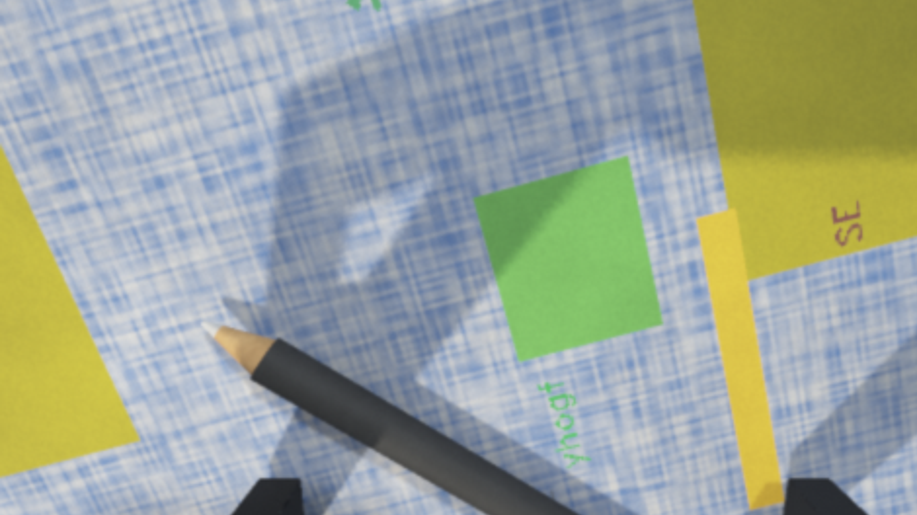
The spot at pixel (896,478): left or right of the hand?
Right

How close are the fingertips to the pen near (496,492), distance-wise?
0.5 inches

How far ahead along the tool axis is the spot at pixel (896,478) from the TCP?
0.2 inches

